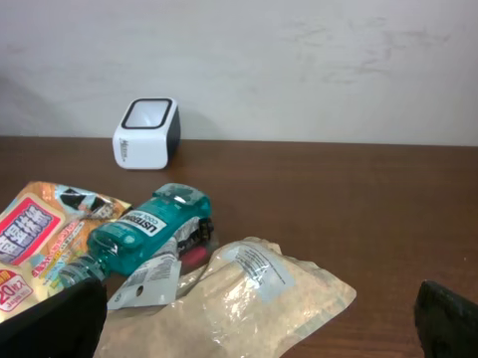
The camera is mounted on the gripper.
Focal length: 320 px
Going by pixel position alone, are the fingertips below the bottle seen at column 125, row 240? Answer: yes
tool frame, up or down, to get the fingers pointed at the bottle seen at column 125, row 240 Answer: down
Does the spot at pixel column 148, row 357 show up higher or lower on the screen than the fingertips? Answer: lower
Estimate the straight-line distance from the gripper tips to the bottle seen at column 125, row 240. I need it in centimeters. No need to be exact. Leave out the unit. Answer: 27
